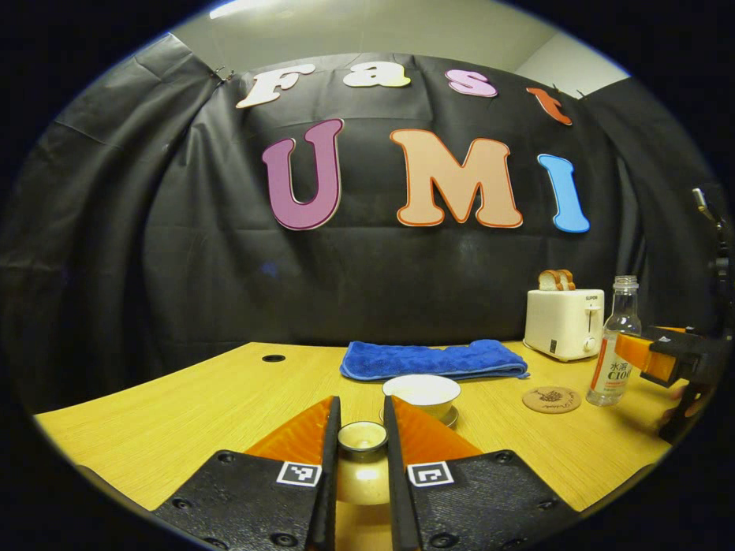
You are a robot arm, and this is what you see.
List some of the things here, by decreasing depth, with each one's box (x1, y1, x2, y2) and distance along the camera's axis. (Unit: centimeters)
1. colorful wall letter: [262, 119, 344, 230], 60.8 cm
2. colorful wall letter: [390, 129, 523, 228], 54.5 cm
3. bread slice: [539, 270, 563, 291], 45.6 cm
4. blue towel: [340, 340, 528, 381], 42.7 cm
5. white toaster: [523, 289, 605, 361], 37.3 cm
6. white bowl: [382, 374, 461, 419], 24.3 cm
7. round wooden coaster: [522, 386, 581, 414], 24.1 cm

